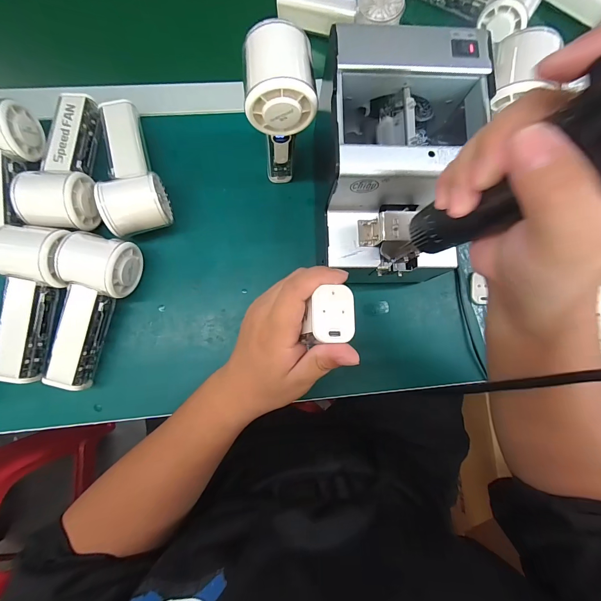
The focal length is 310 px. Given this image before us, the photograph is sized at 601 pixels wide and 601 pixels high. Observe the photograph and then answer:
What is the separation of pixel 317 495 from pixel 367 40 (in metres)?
0.39

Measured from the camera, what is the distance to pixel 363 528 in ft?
0.83

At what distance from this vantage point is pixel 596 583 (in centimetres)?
18.8

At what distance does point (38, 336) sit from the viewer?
1.017 feet

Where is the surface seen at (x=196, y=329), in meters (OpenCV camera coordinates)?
(-0.117, 0.032, 0.354)

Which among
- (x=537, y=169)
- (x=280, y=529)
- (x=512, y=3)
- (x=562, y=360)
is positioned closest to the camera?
(x=537, y=169)

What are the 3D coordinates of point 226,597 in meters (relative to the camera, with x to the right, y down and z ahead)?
(-0.044, 0.179, 0.189)

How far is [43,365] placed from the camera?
314mm

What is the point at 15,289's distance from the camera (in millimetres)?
297

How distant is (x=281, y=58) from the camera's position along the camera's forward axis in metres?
0.24

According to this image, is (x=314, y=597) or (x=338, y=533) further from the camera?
(x=338, y=533)

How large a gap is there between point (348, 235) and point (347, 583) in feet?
0.85

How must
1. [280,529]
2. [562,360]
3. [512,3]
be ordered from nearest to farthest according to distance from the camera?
[562,360]
[280,529]
[512,3]

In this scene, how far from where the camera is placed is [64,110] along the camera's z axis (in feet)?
1.10

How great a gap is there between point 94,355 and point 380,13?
19.24 inches

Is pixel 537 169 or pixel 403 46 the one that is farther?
pixel 403 46

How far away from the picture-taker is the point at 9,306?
298mm

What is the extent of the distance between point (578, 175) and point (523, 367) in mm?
140

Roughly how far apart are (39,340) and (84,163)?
0.621ft

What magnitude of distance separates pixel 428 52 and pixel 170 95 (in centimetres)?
30.9

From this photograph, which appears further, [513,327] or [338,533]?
[338,533]

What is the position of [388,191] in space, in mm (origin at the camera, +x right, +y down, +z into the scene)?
(81, -101, 290)

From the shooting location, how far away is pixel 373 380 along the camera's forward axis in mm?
363
